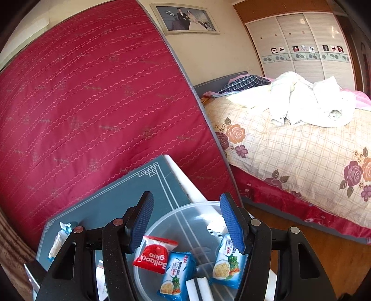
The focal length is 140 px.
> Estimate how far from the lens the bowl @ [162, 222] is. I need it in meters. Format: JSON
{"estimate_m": 0.261}
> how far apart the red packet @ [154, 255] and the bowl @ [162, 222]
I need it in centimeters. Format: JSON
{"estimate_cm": 7.3}
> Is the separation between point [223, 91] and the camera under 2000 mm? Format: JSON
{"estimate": true}
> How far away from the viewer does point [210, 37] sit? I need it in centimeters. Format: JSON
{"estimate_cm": 157.8}
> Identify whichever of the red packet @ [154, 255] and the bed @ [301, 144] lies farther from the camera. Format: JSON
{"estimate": "bed"}
